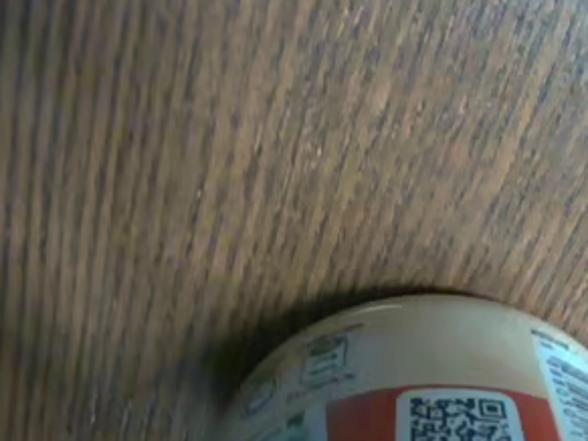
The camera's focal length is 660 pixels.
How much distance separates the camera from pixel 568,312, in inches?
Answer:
I'd say 4in.
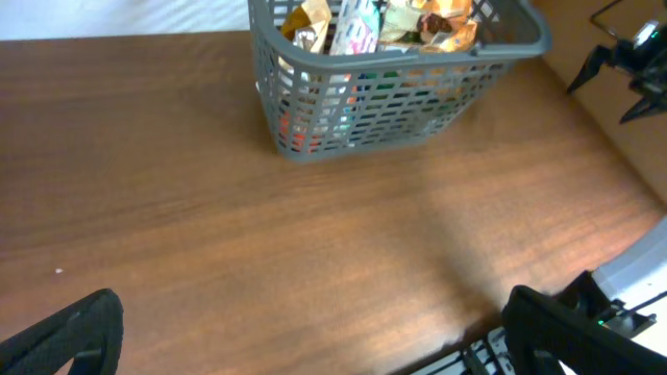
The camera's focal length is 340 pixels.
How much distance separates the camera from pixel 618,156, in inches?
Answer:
I'd say 34in.
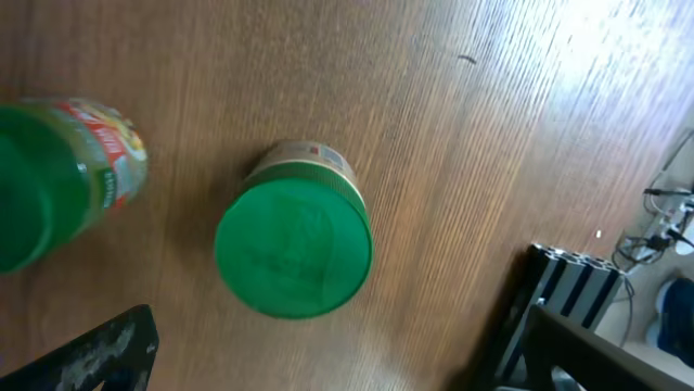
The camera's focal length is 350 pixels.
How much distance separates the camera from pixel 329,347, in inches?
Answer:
I'd say 10in.
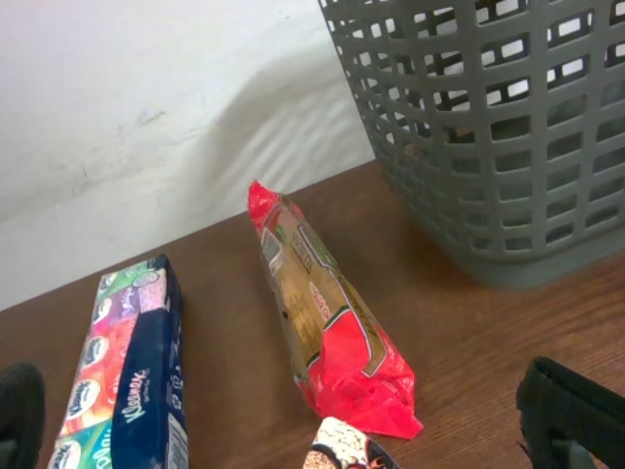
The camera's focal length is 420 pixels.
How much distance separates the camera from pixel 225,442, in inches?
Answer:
I'd say 12in.
